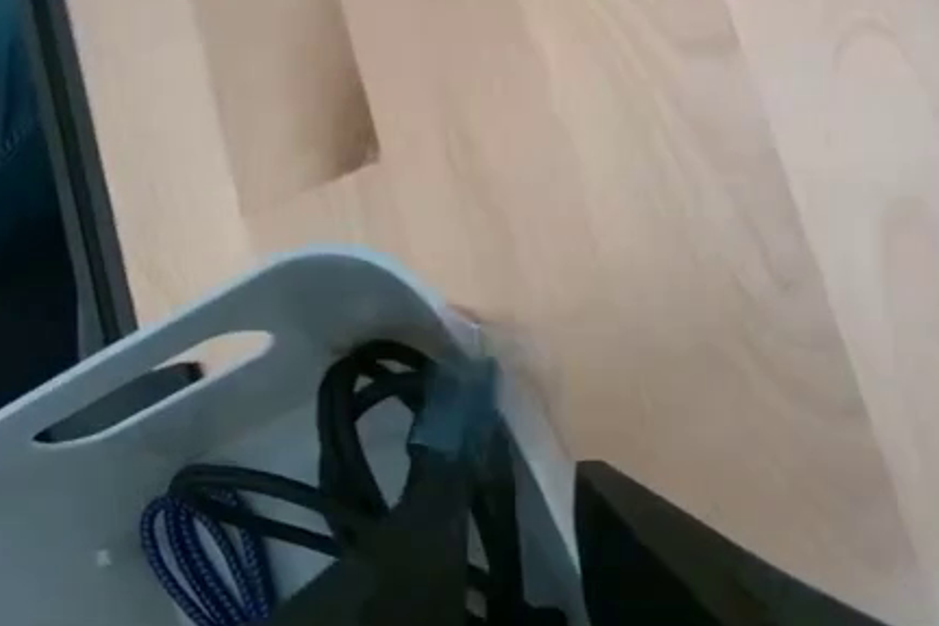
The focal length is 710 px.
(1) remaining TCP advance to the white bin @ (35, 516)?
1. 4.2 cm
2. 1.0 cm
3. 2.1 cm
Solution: 1
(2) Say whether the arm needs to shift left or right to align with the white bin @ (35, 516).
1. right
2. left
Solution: 2
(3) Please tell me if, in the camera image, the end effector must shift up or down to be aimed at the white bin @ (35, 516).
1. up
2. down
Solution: 2
